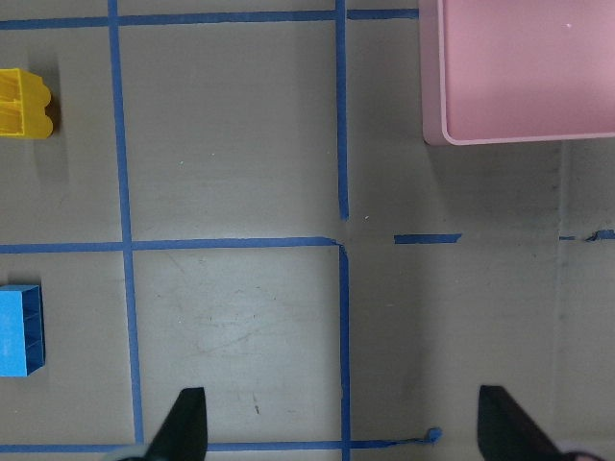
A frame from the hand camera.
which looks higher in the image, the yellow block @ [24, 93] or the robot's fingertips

the yellow block @ [24, 93]

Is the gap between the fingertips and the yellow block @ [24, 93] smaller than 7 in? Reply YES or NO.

NO

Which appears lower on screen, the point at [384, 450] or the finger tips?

the point at [384, 450]

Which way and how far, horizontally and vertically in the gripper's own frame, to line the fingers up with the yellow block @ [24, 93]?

left: 11.4 in / up: 6.3 in

